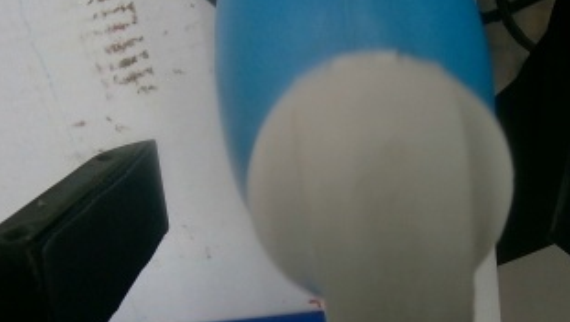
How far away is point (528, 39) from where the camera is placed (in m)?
0.708

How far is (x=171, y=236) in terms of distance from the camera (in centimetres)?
31.9

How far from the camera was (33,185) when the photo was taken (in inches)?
12.56

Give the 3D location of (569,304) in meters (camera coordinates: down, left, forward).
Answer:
(0.412, -0.810, 1.081)

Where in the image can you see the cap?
(378, 203)

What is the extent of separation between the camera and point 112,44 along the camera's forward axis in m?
0.277

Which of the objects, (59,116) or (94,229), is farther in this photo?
(59,116)

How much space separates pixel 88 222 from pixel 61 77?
0.813ft

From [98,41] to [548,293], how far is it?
1266 mm

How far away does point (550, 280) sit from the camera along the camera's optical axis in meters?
1.060

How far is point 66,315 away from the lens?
0.256ft

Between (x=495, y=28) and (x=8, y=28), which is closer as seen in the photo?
(x=8, y=28)

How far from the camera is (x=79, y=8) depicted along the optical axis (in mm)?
272

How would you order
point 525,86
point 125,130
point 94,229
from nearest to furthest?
point 94,229, point 125,130, point 525,86

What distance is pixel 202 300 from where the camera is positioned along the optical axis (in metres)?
0.335

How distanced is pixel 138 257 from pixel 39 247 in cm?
3.4

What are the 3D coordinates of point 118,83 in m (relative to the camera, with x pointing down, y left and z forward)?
(-0.055, 0.116, 0.285)
